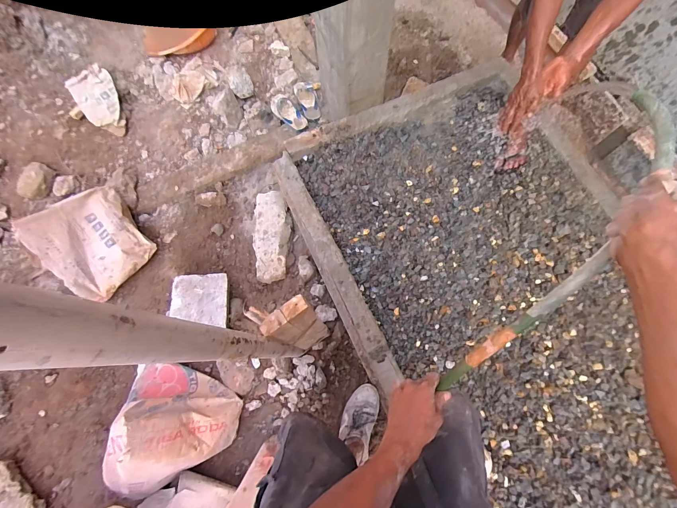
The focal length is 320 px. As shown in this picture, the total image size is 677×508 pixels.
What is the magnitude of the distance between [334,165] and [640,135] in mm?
1364

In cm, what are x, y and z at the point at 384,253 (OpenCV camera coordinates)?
(16.2, -0.4, 112.1)

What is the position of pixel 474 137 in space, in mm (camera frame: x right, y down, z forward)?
(557, -475, 1290)

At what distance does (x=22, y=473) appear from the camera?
0.923 metres

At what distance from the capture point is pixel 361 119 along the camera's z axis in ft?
4.236

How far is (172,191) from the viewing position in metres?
1.413

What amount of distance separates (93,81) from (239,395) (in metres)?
1.407

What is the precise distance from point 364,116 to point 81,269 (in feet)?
3.934

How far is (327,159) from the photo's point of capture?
4.063 ft

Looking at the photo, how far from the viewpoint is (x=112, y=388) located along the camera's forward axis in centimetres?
107.3

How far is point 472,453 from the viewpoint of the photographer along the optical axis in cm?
52.2

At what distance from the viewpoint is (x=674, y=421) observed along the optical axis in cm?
25.0

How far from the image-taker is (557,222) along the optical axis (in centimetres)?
112.7

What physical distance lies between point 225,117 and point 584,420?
1777 millimetres

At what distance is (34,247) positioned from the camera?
0.993 meters

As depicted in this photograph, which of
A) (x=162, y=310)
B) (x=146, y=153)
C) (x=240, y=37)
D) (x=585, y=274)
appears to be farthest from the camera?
(x=240, y=37)

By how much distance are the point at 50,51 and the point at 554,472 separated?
246.2 cm

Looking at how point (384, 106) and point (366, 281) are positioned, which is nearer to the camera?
point (366, 281)

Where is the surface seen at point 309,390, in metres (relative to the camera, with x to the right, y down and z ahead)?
(-0.101, 0.470, 1.086)

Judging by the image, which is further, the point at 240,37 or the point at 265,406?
the point at 240,37

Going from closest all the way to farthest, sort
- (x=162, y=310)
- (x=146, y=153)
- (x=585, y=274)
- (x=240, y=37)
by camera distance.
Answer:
(x=585, y=274) → (x=162, y=310) → (x=146, y=153) → (x=240, y=37)

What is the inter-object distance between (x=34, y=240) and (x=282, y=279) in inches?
31.69
